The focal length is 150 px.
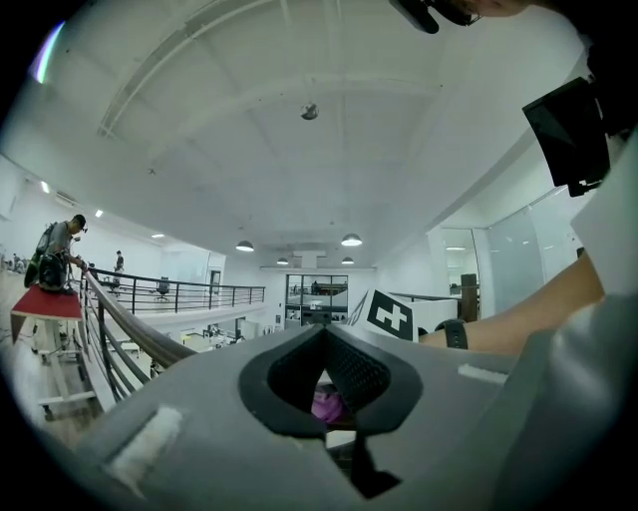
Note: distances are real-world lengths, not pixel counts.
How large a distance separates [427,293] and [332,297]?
5.39 meters

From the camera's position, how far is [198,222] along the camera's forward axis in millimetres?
3660

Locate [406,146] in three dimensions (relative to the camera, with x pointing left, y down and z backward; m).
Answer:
(-1.567, -1.911, -2.176)

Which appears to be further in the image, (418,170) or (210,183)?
(210,183)

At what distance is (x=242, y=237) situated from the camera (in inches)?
226.78

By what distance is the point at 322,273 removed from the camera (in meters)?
7.54

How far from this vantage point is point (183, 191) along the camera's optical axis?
294.7 centimetres

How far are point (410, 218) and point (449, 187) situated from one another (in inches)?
49.88

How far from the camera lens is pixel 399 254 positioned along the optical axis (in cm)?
406.6

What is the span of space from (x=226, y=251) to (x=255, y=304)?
3120mm

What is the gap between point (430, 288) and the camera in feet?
8.01

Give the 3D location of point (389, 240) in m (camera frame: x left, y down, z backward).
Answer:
(-2.018, -0.338, -4.125)

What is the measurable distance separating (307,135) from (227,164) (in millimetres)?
1826

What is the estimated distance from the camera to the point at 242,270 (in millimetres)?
6193

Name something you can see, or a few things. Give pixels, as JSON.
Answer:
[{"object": "cloth", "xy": [325, 404]}]

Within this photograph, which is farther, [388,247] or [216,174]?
[388,247]

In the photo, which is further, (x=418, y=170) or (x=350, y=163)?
(x=350, y=163)

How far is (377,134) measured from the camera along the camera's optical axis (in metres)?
2.07
